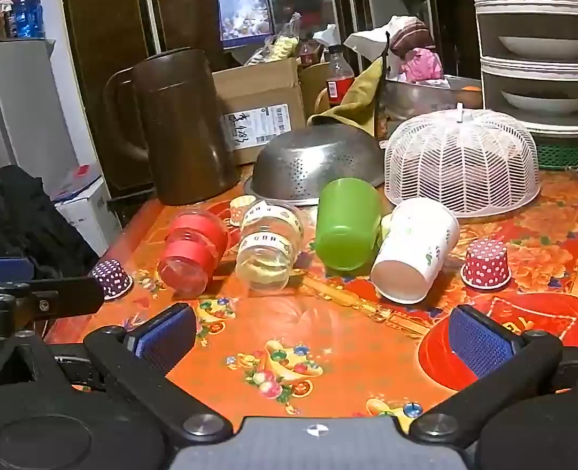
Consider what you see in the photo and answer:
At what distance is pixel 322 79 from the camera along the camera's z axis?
2.587 ft

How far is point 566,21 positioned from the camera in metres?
0.411

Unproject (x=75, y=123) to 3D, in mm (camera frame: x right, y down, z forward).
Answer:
(-1047, -520, 1676)

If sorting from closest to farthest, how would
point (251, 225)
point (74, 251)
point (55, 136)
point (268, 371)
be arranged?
point (268, 371), point (251, 225), point (74, 251), point (55, 136)

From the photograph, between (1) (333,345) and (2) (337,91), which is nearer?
(1) (333,345)

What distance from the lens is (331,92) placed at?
764 millimetres

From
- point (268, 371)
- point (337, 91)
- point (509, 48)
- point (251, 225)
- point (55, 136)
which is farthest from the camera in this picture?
point (55, 136)

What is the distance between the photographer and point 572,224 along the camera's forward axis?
37.8cm

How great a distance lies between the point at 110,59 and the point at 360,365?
123.7 cm

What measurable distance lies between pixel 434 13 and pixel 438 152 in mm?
937

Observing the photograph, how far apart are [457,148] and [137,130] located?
1.718 feet

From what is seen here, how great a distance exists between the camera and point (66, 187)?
53.96 inches

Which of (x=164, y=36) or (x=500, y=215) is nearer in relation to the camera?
(x=500, y=215)

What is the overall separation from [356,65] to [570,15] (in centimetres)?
46.8

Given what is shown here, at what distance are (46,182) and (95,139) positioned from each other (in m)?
0.383

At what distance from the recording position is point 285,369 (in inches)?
11.95

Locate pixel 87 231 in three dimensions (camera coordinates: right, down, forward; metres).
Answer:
(-0.689, -0.003, 1.241)

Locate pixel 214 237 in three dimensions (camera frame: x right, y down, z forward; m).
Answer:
(-0.079, 0.003, 0.416)

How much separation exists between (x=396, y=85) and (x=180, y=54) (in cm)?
40.9

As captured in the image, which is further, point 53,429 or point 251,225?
point 251,225

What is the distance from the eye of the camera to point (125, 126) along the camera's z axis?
650 mm

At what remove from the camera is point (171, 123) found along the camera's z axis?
2.028 feet

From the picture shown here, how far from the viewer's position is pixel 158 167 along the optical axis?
65.9cm
